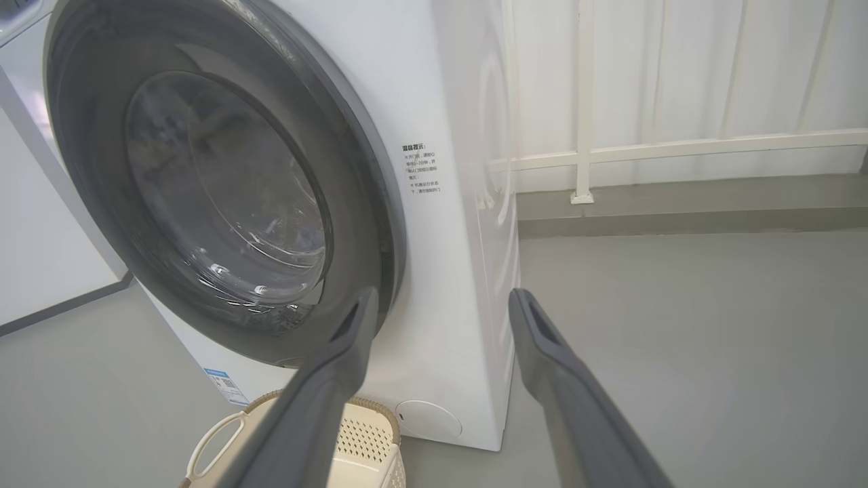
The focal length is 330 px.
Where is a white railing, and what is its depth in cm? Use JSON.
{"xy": [588, 154], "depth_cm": 115.7}
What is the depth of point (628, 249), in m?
1.02
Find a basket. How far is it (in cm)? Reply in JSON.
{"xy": [366, 461], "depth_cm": 58.2}
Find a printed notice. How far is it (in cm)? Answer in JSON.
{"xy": [420, 154], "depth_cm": 31.2}
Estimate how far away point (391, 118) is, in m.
0.30
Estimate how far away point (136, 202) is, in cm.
46.4
